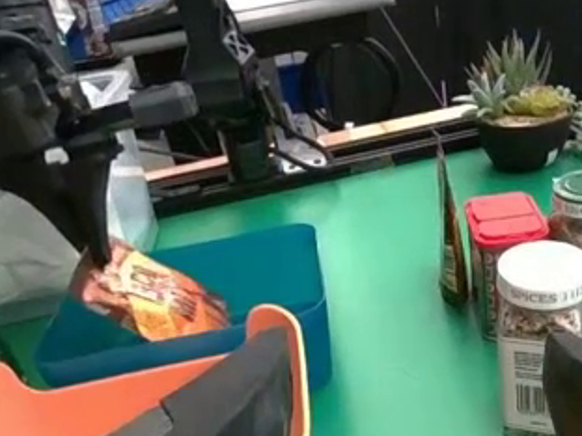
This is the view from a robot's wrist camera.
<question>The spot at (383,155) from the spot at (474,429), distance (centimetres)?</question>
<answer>Approx. 44.7 cm.</answer>
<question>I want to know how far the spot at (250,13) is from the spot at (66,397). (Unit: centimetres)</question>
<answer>Approx. 86.9 cm.</answer>
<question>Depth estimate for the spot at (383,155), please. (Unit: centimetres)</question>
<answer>Approx. 73.8 cm.</answer>
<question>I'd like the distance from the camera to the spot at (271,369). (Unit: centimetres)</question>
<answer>Approx. 9.0 cm.</answer>
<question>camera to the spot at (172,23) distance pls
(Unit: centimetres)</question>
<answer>Approx. 105.8 cm.</answer>
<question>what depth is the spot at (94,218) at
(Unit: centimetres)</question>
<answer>Approx. 39.6 cm.</answer>
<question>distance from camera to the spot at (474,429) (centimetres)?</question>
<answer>Approx. 33.9 cm.</answer>
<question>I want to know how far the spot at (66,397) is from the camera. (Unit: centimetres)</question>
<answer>Approx. 36.9 cm.</answer>
